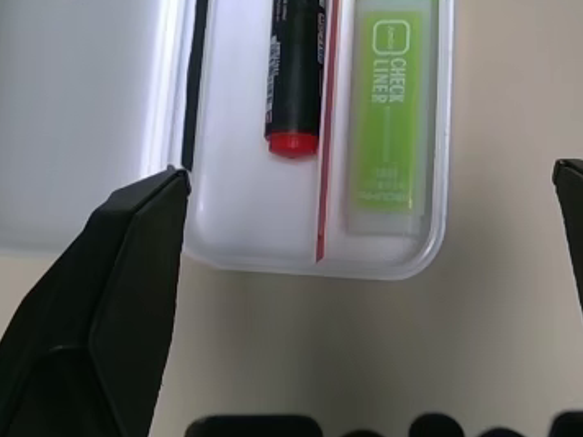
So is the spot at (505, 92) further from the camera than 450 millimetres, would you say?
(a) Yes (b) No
b
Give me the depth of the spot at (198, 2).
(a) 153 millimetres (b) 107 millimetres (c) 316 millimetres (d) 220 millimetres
d
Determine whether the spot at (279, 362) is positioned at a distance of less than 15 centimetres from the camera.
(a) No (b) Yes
a
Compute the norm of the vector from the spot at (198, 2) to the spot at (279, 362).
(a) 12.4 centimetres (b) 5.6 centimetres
a
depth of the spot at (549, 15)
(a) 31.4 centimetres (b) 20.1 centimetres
b
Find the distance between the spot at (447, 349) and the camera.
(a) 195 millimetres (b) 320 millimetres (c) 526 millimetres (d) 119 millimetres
a
